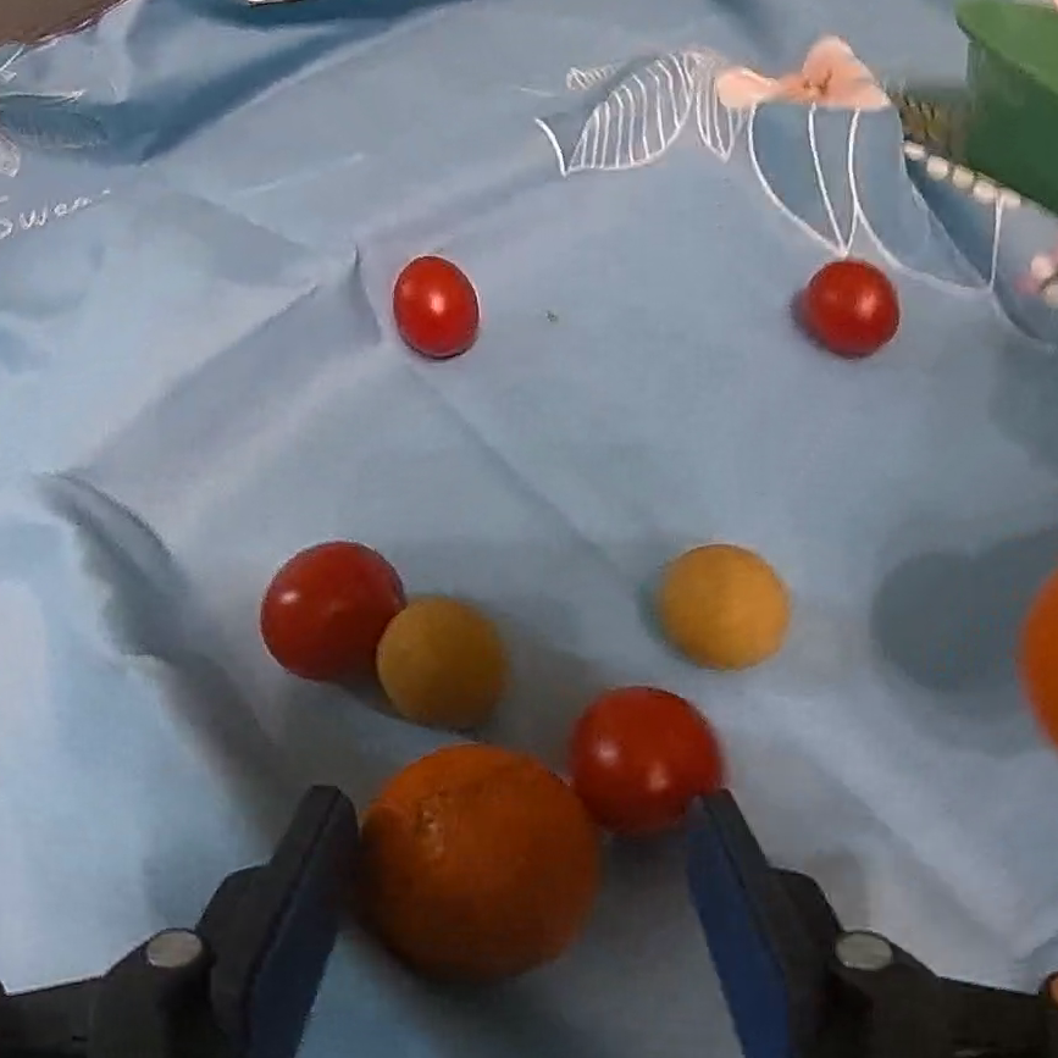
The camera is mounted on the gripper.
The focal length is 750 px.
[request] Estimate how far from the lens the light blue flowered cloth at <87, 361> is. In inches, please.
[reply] Estimated at 7.7 inches.
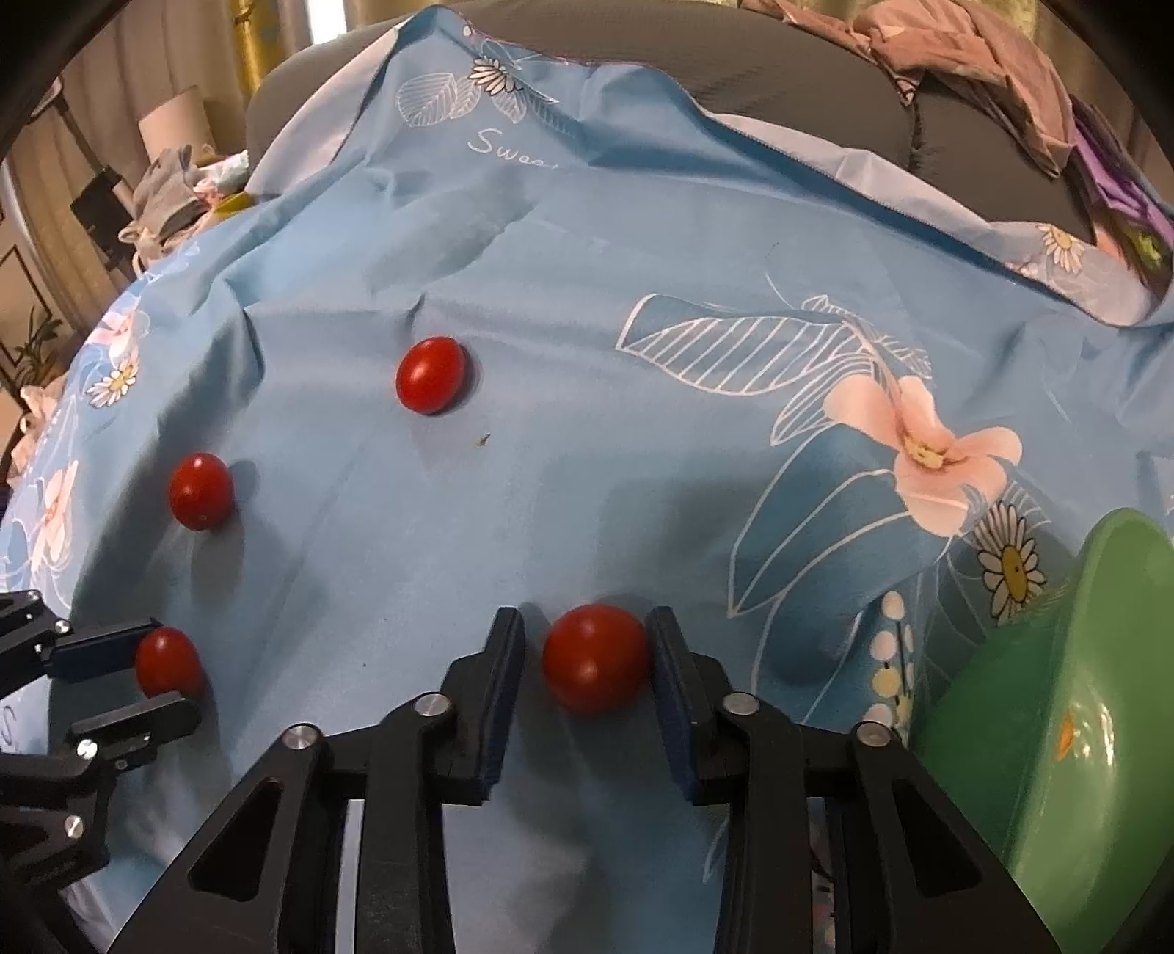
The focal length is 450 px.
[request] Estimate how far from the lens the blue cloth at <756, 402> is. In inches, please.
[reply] Estimated at 6.0 inches.
